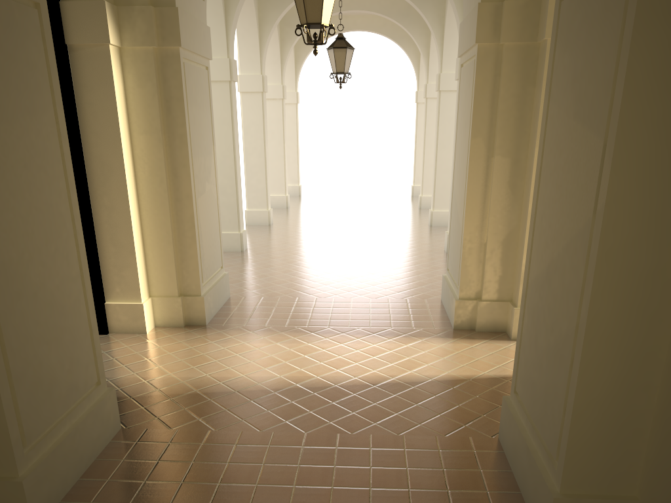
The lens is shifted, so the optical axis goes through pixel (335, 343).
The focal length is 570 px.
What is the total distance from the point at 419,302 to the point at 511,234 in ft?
7.09

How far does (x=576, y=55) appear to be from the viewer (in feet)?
11.6

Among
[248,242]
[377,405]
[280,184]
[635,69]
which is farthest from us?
[280,184]

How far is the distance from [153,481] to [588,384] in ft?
10.8

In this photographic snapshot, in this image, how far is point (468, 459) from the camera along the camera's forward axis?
16.0 feet

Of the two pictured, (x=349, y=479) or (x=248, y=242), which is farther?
(x=248, y=242)

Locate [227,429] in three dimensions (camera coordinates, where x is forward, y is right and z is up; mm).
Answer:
(5369, -1015, -808)

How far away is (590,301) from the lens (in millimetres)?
3255

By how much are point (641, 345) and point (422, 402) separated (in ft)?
9.08

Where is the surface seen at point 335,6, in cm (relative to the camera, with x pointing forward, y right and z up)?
(1807, 1, 1061)

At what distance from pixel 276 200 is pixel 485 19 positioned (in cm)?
1410

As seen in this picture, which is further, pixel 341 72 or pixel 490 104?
pixel 341 72

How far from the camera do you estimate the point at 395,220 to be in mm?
17511

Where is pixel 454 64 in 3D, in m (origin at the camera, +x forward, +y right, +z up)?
(14.98, 3.10, 7.27)

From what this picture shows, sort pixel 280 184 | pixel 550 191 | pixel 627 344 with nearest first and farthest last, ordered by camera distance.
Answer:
1. pixel 627 344
2. pixel 550 191
3. pixel 280 184

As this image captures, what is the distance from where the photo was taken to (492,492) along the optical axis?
174 inches

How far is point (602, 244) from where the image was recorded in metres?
3.14

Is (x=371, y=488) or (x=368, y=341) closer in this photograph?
(x=371, y=488)

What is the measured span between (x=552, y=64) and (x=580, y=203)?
1.26 m

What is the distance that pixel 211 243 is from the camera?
8.61 m

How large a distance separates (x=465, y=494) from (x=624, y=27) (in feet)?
10.4

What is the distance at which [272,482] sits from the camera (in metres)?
4.56

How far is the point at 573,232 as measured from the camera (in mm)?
3526
